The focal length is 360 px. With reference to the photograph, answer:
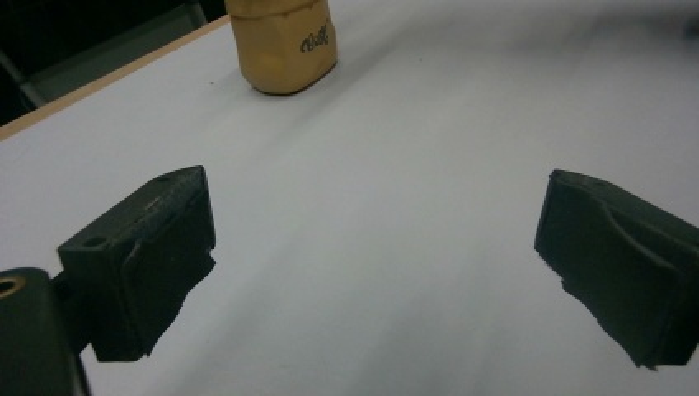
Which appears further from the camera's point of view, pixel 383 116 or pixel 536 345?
pixel 383 116

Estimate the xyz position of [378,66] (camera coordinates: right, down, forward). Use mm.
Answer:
(24, -110, 300)

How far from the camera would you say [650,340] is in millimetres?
64

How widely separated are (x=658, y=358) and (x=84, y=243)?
105 mm

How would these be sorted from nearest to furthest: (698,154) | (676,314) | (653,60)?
(676,314) → (698,154) → (653,60)

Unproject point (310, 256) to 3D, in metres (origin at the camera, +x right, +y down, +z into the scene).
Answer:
(-0.019, 0.028, 0.172)

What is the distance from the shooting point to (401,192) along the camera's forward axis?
0.192 m

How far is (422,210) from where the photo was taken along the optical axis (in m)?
0.181

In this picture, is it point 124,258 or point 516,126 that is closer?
point 124,258

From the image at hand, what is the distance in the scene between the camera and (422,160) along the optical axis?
20.8cm

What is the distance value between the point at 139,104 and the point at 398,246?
28.8 cm

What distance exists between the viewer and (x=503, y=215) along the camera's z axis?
17.1 centimetres

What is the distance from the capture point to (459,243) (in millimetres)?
164

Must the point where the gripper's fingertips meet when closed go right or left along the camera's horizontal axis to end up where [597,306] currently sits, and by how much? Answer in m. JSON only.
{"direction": "right", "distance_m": 0.043}

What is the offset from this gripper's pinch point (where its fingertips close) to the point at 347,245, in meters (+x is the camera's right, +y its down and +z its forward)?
(-0.011, 0.021, 0.062)

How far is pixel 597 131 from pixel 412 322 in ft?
0.521

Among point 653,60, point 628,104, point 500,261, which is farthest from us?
point 653,60

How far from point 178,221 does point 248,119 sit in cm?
20.8

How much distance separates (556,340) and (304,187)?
0.141 metres

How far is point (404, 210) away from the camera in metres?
0.183

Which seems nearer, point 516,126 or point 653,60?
point 516,126

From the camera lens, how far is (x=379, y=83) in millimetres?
280

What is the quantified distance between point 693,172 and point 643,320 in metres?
0.158

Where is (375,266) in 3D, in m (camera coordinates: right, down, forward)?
(0.011, 0.031, 0.162)

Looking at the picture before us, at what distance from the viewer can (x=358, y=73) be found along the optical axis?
11.72 inches

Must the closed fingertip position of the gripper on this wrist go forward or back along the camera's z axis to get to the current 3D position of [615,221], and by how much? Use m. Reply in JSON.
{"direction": "back", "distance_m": 0.041}

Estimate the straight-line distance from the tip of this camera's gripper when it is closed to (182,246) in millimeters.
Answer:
58
